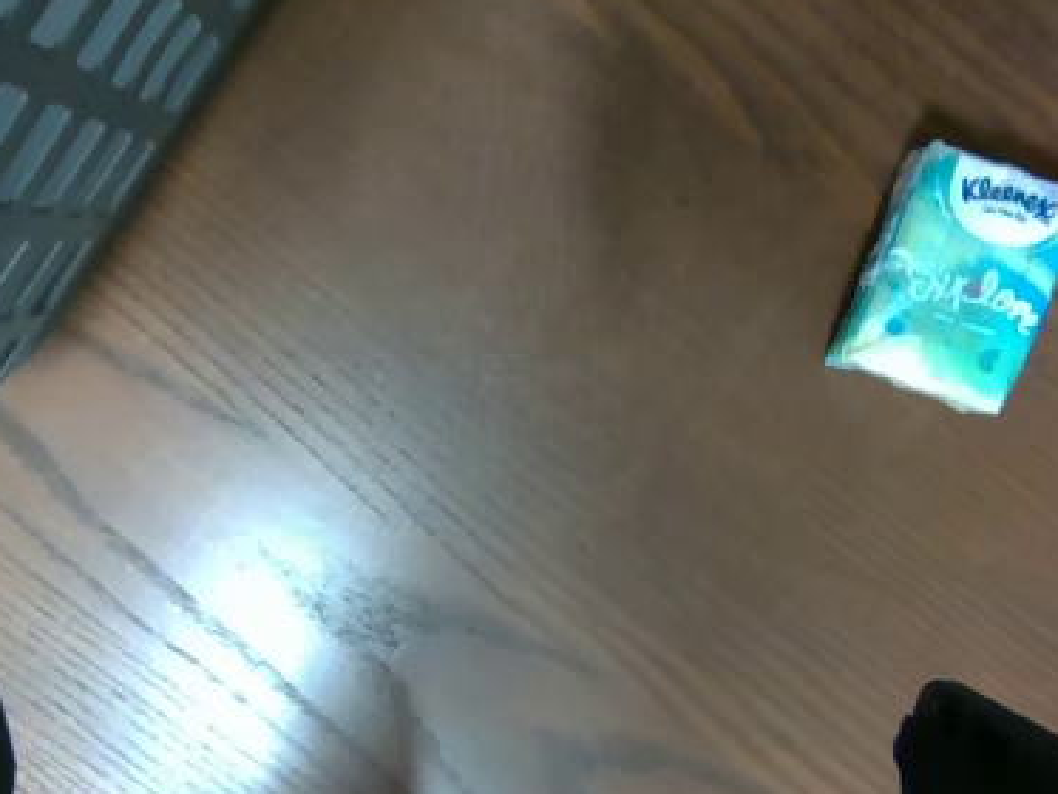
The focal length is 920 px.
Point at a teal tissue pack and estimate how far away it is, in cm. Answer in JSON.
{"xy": [985, 222], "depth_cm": 28.0}
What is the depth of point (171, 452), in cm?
33.6
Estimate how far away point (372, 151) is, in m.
0.320
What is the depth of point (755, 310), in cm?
31.7
